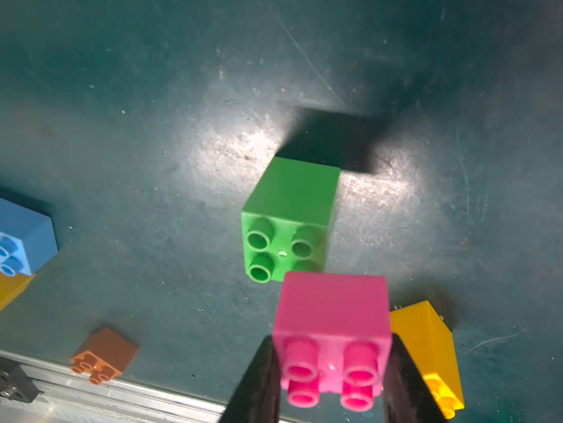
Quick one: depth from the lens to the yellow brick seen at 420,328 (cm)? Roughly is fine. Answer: The yellow brick seen at 420,328 sits about 16 centimeters away.
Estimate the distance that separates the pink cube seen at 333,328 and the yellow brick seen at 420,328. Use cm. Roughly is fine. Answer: roughly 10 centimeters
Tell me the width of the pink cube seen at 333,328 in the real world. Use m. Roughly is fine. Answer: I'd say 0.03 meters.
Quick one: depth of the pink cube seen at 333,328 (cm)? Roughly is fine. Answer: That's 8 centimeters.
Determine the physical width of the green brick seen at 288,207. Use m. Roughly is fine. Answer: I'd say 0.03 meters.
